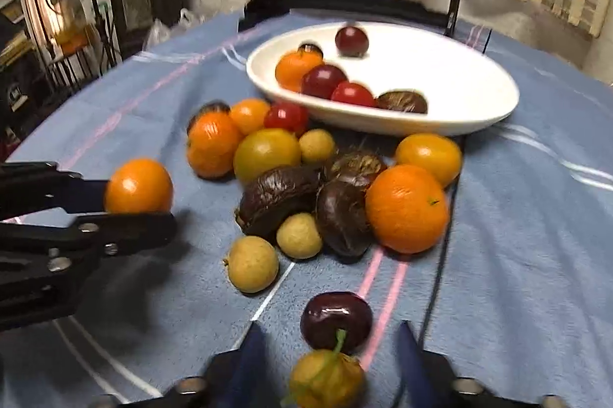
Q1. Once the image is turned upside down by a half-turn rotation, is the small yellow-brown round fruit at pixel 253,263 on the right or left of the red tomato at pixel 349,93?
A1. right

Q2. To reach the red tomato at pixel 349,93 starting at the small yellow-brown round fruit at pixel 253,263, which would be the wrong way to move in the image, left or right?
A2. left

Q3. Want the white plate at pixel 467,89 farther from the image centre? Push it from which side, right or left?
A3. left

